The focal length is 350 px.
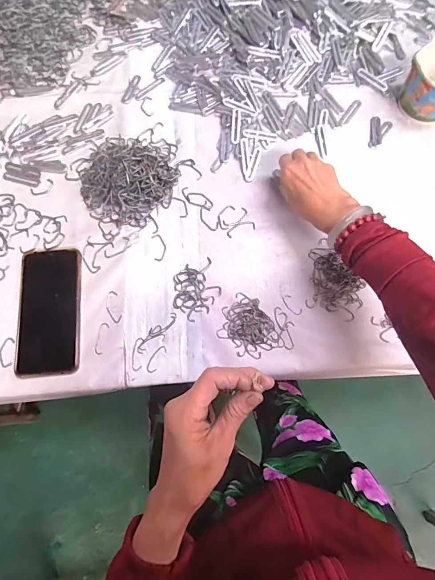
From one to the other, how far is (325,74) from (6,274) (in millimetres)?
584

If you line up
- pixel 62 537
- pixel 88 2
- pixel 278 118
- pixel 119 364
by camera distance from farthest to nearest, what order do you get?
1. pixel 62 537
2. pixel 88 2
3. pixel 278 118
4. pixel 119 364

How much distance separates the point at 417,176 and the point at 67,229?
53.4cm

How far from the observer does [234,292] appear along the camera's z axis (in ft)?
1.58

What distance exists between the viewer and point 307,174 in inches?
17.34

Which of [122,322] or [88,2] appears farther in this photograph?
[88,2]

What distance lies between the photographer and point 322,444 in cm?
59.7

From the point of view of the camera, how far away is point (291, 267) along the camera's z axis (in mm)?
496

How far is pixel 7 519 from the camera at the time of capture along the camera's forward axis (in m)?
1.14

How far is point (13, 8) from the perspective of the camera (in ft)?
2.00

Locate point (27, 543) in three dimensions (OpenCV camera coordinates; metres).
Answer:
(-0.602, 0.802, 1.117)

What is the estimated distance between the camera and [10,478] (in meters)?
1.15

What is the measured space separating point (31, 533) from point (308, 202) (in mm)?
1326

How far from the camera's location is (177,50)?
0.60 m

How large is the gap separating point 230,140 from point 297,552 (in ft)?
1.77

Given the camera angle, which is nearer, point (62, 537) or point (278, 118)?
point (278, 118)

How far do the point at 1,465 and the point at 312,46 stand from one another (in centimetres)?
142.0

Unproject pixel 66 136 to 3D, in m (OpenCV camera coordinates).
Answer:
(-0.234, -0.238, 0.547)

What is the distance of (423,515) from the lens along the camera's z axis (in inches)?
44.63

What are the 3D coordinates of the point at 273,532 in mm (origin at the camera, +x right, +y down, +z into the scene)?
(60, 260, 378)

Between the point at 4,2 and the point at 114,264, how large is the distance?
53.2 centimetres

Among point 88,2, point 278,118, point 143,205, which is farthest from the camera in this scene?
point 88,2

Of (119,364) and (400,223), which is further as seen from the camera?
(400,223)
